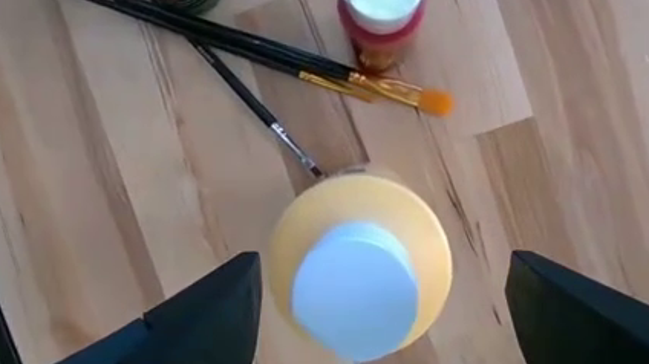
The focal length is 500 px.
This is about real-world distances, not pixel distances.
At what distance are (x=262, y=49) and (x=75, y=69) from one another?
10.6 centimetres

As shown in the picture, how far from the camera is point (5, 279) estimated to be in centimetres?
29.1

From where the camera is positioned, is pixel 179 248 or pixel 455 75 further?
pixel 179 248

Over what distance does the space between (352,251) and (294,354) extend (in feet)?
0.633

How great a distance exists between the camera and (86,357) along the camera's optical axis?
62mm

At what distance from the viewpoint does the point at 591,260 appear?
257 mm

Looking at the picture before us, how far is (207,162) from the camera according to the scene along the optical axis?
27.4cm

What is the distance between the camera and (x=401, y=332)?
0.104 metres

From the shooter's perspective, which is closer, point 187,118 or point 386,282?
point 386,282

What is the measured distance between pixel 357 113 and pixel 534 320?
187mm

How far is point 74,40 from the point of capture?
27.7 cm

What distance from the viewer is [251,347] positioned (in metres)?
0.096

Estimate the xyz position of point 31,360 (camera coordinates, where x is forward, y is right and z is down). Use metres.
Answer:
(0.293, -0.170, 0.104)

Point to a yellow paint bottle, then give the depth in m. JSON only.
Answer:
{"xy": [358, 268], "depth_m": 0.104}

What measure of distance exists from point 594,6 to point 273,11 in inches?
6.57

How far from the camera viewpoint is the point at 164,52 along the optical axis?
0.273m

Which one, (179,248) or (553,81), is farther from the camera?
(179,248)

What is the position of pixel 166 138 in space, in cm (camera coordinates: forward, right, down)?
(27.6, -8.6, -2.4)
